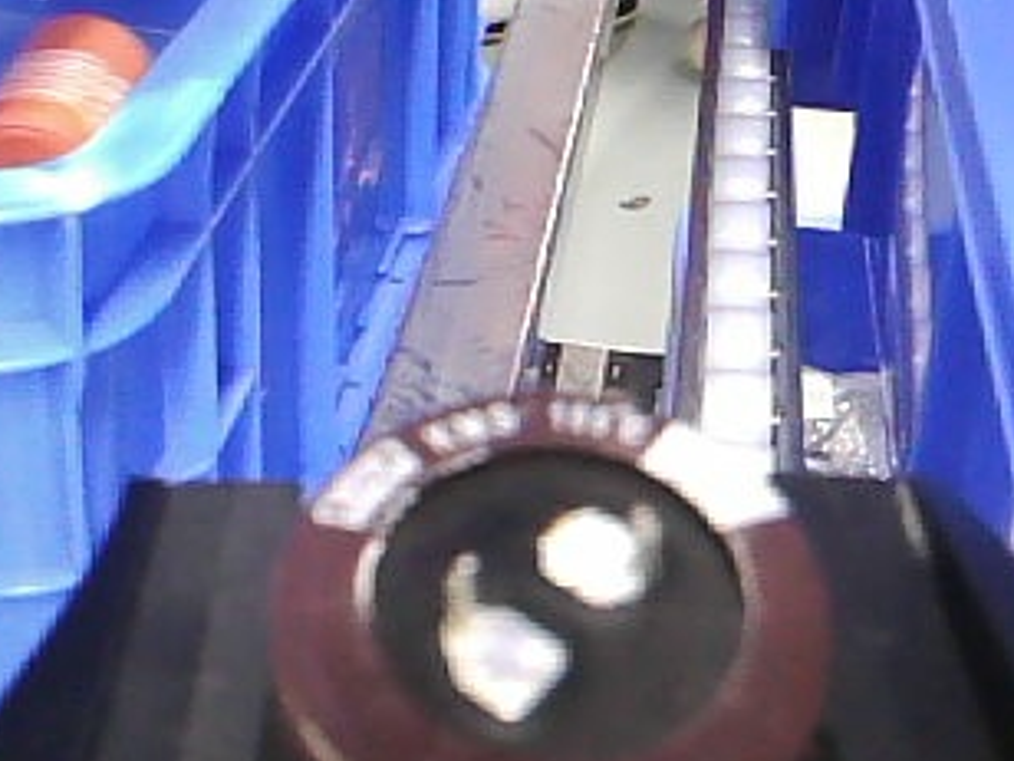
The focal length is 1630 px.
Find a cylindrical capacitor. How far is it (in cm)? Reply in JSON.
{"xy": [554, 617], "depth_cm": 8.5}
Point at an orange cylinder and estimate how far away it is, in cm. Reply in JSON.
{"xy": [74, 74], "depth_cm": 55.7}
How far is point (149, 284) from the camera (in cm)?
26.3
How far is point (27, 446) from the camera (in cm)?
25.7
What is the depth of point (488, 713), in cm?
8.1
